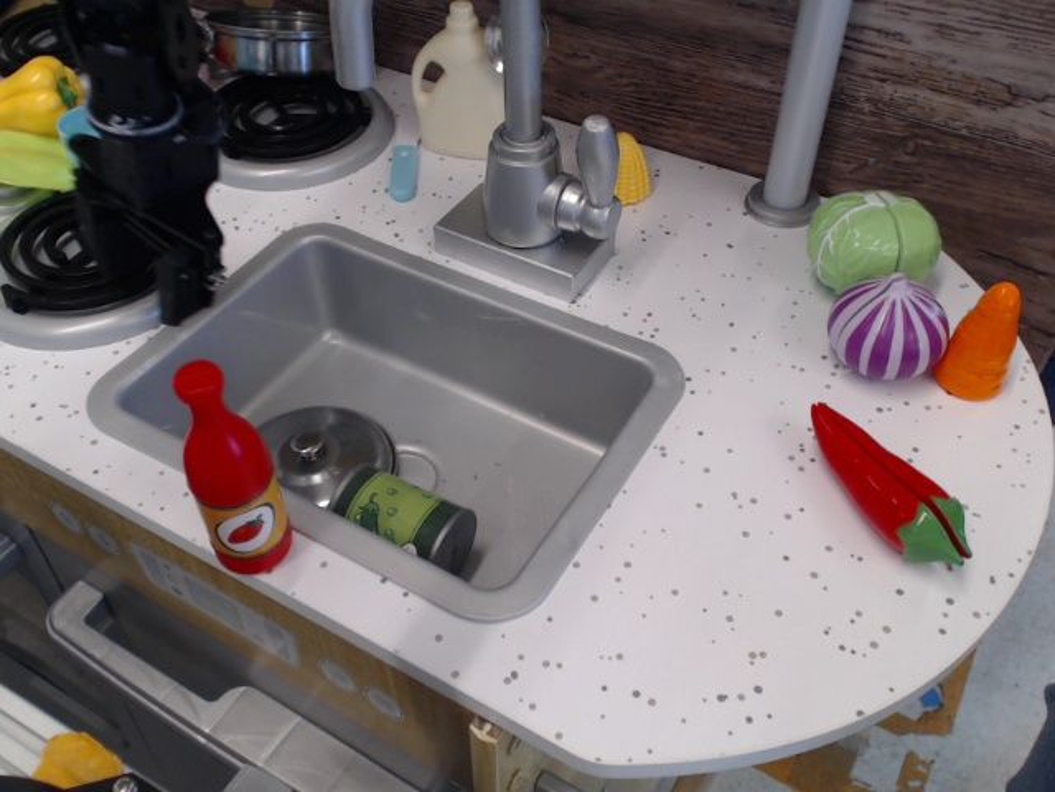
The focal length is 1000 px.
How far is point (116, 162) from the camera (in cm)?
45.3
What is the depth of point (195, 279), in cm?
48.3
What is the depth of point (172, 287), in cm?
48.1
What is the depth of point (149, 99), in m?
0.421
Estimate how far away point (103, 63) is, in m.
0.409
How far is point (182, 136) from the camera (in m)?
0.452
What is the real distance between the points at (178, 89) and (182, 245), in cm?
7.4
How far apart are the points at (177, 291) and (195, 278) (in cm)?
1.1
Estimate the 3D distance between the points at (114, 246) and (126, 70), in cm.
13.6
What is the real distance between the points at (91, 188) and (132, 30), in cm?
10.1
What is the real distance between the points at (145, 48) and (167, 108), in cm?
3.4
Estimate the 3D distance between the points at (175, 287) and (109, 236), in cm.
6.8
